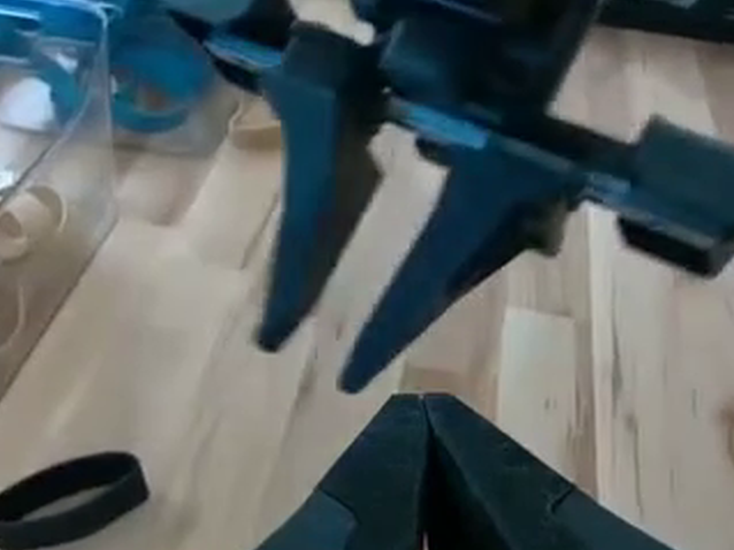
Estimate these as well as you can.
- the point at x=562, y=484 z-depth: 3.0 inches
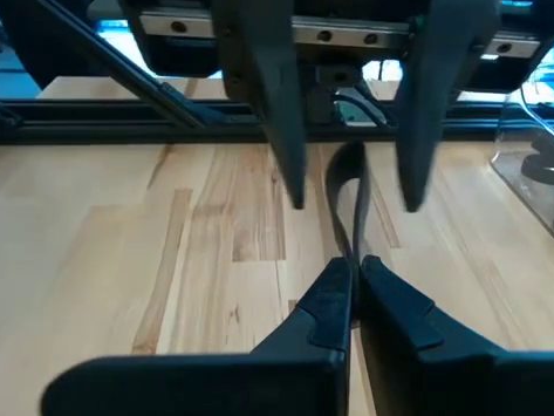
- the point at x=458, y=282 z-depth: 11.3 inches
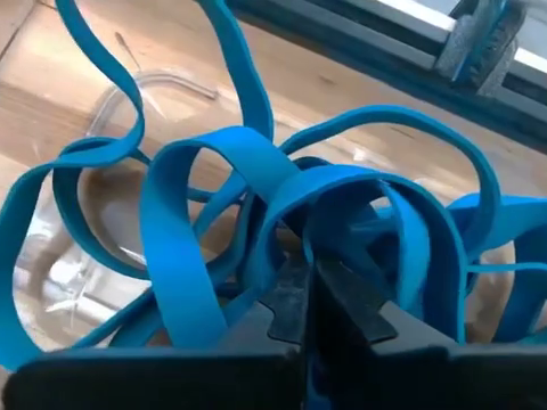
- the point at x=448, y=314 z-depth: 4.1 inches
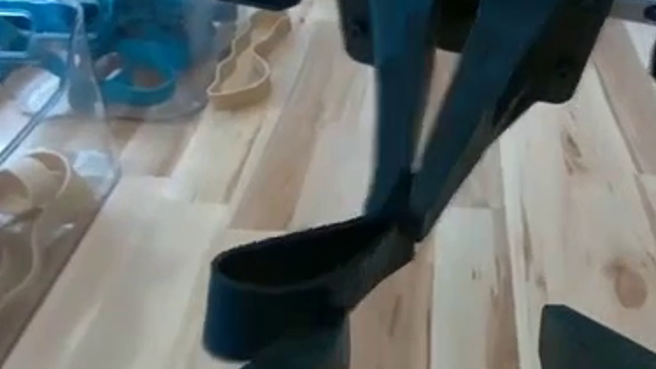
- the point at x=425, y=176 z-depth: 4.8 inches
